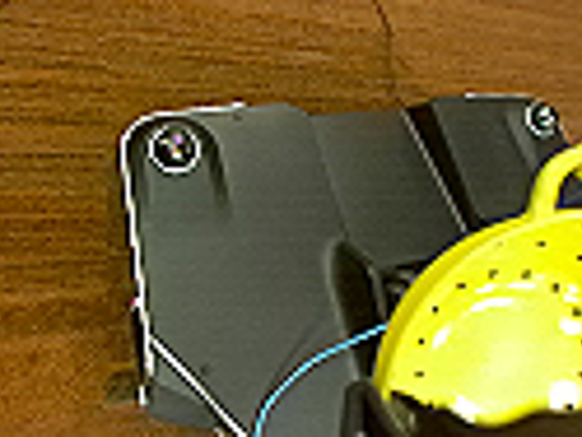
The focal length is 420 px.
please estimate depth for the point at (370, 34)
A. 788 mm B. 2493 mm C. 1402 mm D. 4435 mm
A
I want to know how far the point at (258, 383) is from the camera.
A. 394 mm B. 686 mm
A
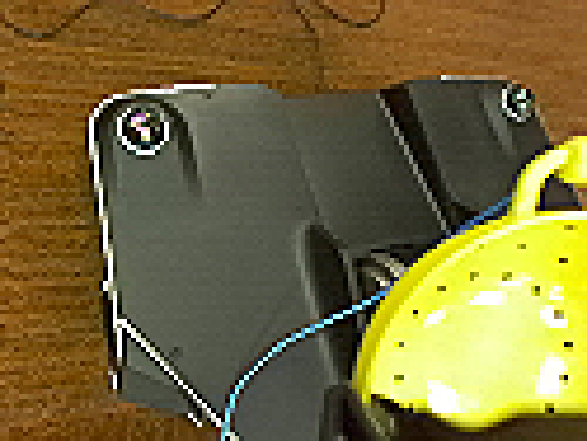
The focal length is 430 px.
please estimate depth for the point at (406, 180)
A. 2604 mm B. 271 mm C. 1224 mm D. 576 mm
D
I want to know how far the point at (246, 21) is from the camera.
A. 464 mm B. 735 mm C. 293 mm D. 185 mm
B
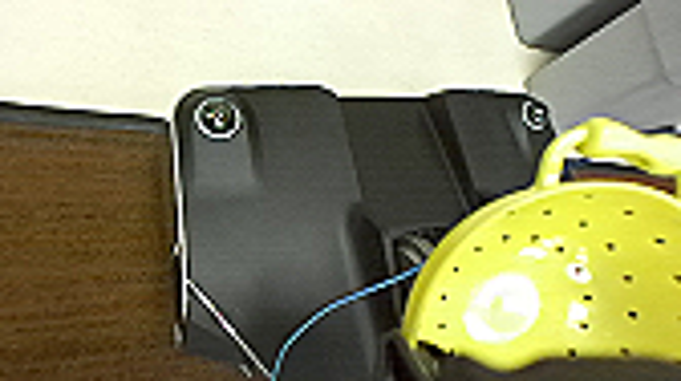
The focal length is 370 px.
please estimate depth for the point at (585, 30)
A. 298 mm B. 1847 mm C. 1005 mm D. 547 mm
C
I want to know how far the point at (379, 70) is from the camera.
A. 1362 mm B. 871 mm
B
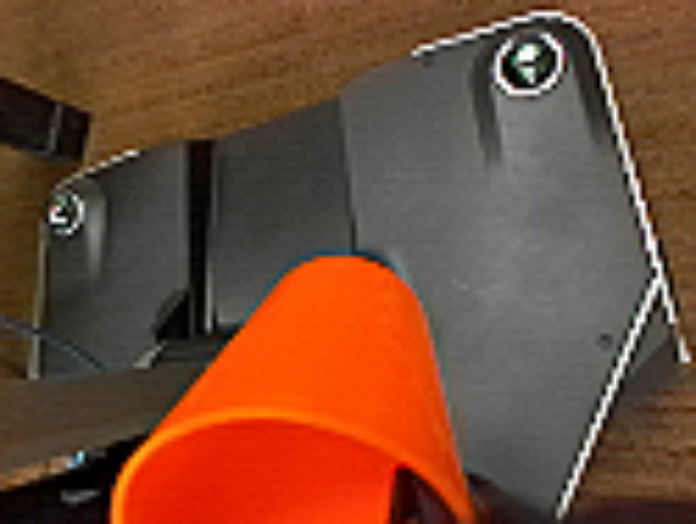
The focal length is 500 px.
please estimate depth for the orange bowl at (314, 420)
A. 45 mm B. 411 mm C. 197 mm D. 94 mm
D
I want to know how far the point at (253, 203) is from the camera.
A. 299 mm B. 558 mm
B
